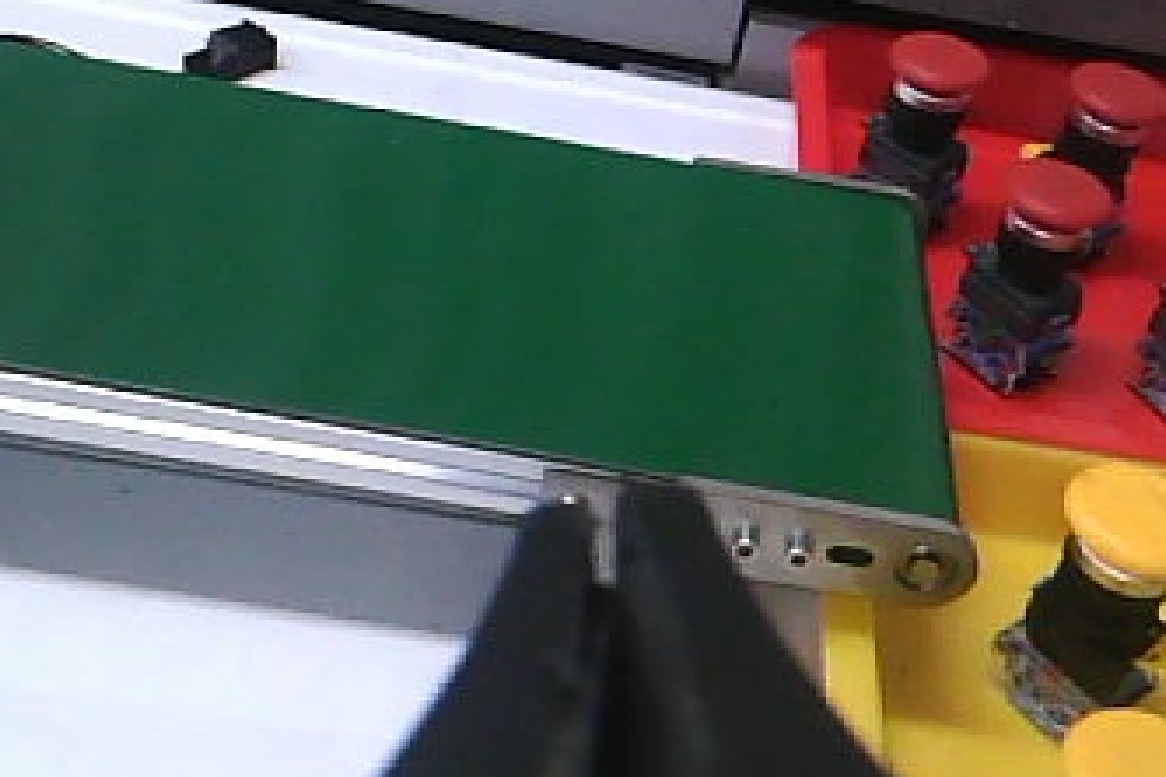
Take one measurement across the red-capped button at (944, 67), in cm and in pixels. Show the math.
Real size: about 3.6 cm
Opposite edges: (891, 46), (982, 83)
Size in pixels = sqrt((982 - 891)^2 + (83 - 46)^2) = 98 px
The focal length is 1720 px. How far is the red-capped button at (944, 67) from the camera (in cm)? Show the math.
Depth = focal length * real size / size in pixels = 1720 * 3.6 / 98 = 63.2 cm
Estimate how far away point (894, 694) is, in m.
0.487
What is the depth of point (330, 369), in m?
0.460
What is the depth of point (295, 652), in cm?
46.9
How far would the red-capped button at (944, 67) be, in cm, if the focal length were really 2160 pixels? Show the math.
Depth = focal length * real size / size in pixels = 2160 * 3.6 / 98 = 79.3 cm
